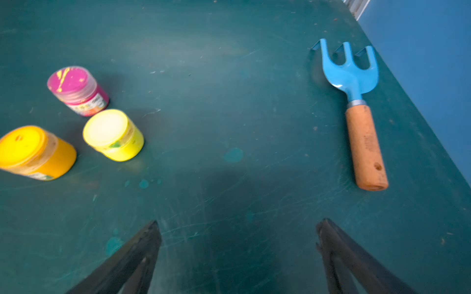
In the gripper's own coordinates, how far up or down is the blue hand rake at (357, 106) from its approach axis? Move the gripper 3.5 centimeters up.
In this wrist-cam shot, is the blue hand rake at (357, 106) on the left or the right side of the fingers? Easy: right.
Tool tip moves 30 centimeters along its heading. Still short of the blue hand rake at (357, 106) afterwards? nope
